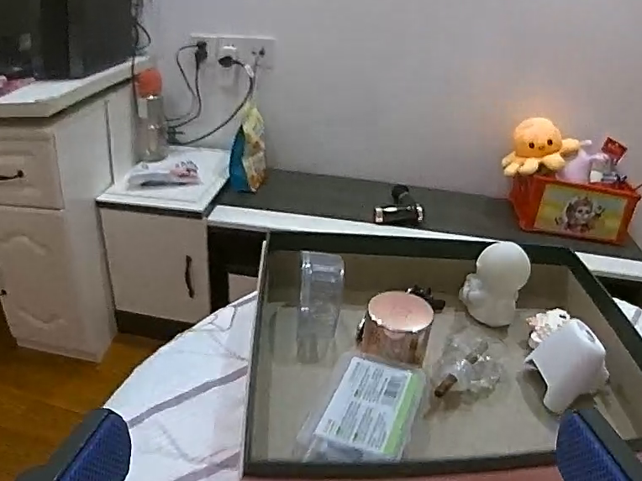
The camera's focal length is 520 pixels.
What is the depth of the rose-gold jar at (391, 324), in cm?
34.7
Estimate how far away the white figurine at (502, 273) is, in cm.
44.0
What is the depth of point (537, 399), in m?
0.351
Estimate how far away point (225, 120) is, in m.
1.445
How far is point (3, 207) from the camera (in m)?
1.053
